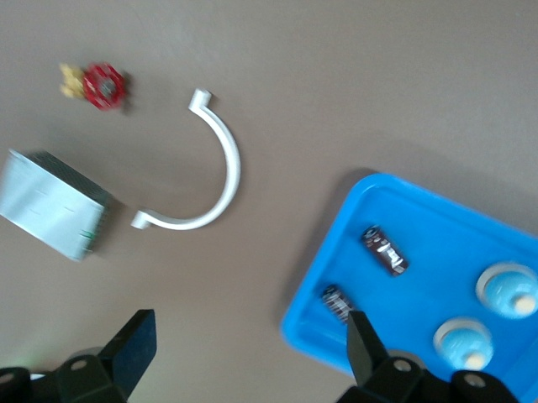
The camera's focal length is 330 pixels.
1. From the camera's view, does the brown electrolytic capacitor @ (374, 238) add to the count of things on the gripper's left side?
no
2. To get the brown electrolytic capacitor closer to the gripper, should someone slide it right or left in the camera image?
left
